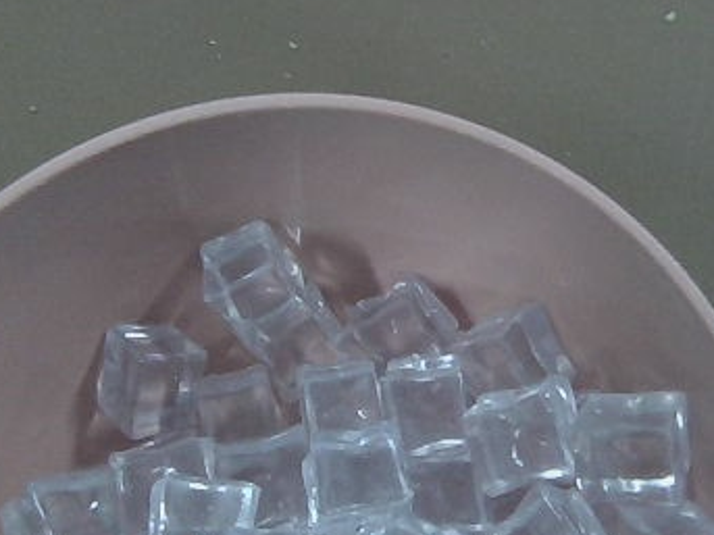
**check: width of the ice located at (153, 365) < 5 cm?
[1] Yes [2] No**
[1] Yes

